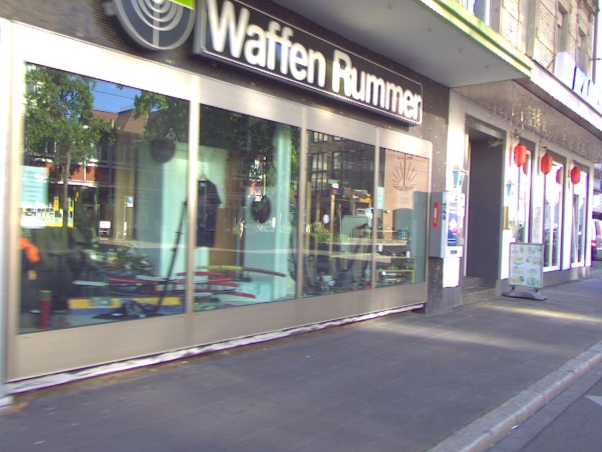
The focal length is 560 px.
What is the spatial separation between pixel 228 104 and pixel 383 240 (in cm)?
455

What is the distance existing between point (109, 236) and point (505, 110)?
29.9 ft

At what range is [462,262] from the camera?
1294 centimetres

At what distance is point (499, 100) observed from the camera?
11413mm

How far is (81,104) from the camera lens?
9970 millimetres

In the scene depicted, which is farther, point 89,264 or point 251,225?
point 251,225

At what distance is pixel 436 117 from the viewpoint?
962 centimetres

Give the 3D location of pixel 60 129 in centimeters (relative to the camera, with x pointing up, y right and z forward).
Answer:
(169, -431, 962)

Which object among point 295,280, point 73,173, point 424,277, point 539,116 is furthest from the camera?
point 539,116

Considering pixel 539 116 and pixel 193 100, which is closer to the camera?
pixel 193 100

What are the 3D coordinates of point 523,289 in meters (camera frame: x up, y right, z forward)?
(-1.28, 4.53, 12.63)

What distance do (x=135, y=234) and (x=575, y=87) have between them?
9.03 m

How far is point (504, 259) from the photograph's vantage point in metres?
12.7

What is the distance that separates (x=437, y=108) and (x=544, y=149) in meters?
6.52

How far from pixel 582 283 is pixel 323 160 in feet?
30.1

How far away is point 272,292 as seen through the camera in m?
6.64

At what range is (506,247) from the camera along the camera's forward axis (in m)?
12.9

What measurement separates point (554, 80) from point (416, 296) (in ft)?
13.9

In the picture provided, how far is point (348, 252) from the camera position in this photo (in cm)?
891

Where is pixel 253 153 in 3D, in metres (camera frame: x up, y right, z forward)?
(0.83, -0.58, 6.73)

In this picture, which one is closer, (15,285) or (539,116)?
(15,285)

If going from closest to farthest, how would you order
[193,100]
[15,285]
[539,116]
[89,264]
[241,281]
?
[15,285], [193,100], [89,264], [241,281], [539,116]

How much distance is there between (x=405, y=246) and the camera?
979cm
